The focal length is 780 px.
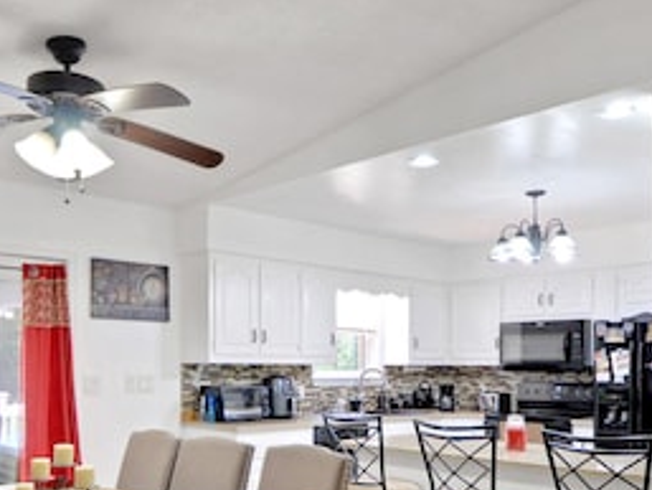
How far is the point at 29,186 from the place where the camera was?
4.70m

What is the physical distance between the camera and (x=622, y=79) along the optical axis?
3.17 m

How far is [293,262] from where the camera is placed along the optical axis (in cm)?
576

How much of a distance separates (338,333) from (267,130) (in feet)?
8.44

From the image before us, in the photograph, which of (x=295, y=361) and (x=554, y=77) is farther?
(x=295, y=361)

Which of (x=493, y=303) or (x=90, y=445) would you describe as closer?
(x=90, y=445)

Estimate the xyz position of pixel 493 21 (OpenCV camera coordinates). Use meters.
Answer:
(0.68, -0.90, 3.42)

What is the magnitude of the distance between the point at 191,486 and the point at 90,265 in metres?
2.19

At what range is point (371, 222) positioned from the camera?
233 inches

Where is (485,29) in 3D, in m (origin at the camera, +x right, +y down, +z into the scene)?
(0.66, -0.89, 3.47)

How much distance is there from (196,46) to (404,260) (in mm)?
3706

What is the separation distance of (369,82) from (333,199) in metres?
1.39

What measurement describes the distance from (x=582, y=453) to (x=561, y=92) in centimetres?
146

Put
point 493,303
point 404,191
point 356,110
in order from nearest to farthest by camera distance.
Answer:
1. point 356,110
2. point 404,191
3. point 493,303

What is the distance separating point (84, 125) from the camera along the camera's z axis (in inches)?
113

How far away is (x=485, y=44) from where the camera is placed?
3599 mm

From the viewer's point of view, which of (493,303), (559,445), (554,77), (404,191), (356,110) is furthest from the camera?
(493,303)

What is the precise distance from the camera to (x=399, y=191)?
16.1ft

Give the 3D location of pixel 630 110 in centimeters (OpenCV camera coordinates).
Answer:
(127, -55, 347)

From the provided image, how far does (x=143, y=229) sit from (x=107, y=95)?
2.70 metres

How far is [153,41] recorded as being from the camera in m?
3.27

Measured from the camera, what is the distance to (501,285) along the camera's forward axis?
690 centimetres

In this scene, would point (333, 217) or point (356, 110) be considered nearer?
point (356, 110)
